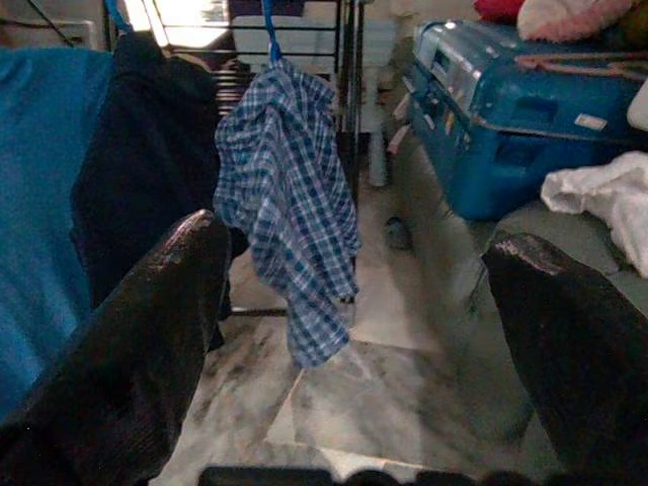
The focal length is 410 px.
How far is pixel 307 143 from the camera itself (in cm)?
47.1

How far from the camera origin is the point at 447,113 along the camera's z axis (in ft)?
2.527

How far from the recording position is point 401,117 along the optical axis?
1215 mm

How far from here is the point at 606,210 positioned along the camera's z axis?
19.97 inches

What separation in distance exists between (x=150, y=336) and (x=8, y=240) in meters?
0.571

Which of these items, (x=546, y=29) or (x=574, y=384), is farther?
(x=546, y=29)

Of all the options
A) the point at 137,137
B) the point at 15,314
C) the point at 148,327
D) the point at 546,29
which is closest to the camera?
the point at 148,327

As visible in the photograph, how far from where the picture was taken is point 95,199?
431 millimetres

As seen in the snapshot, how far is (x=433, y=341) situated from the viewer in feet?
3.421

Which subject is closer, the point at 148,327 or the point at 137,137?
the point at 148,327

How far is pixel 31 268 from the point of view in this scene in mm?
535

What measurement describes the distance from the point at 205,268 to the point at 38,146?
532 millimetres

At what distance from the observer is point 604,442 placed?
2.54 inches

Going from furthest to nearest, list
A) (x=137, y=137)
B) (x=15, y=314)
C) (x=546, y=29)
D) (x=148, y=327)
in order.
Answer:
(x=546, y=29) > (x=15, y=314) > (x=137, y=137) > (x=148, y=327)

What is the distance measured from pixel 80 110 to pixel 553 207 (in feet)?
2.051

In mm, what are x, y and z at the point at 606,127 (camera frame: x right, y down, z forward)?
(425, -167, 618)

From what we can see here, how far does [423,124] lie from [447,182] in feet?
0.711

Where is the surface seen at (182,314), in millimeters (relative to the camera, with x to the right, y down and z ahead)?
(-25, 14, 72)

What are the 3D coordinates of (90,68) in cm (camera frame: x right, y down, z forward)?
(-28.6, -20.7, 50.0)

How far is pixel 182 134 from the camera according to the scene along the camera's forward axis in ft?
1.540

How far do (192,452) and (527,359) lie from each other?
87.9 cm

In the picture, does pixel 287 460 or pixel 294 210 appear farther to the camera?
pixel 287 460

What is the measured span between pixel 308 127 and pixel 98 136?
8.67 inches
